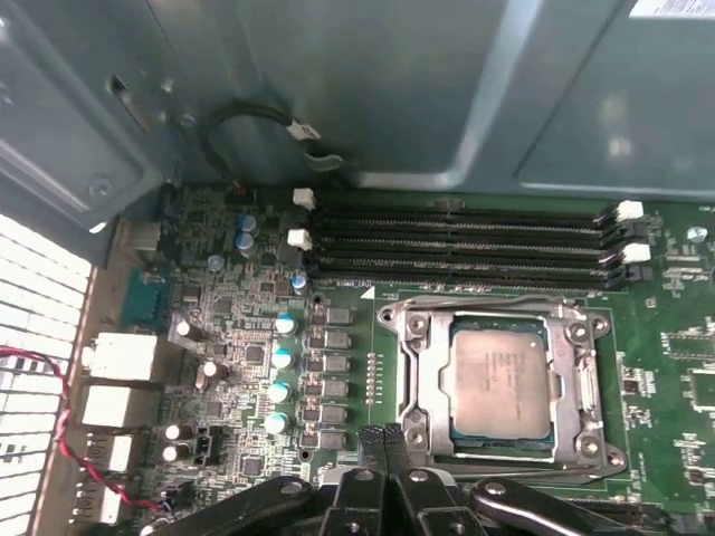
| the cpu near column 501, row 386 ↔ the metal-framed socket near column 418, row 380 distance | 3.4 centimetres |
| the spot at column 638, row 176 ↔ the spot at column 131, row 366 distance | 23.0 centimetres |
| the spot at column 78, row 134 ↔ the spot at column 293, row 356 distance | 11.3 centimetres |
| the spot at column 507, row 155 ↔ the spot at column 397, row 34 distance | 7.8 centimetres |
| the cpu near column 501, row 386 distance to camera | 18.2 centimetres |
| depth at the metal-framed socket near column 418, row 380 | 18.6 centimetres |
